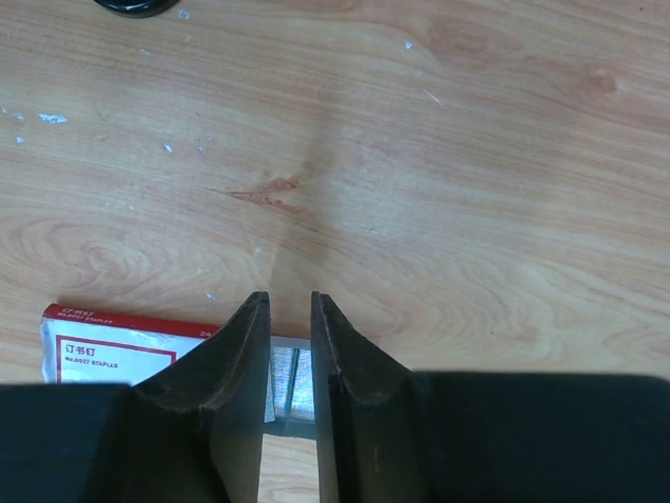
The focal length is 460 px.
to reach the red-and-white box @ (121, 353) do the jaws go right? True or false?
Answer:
false
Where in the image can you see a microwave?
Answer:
I can't answer that: there isn't a microwave in the photo.
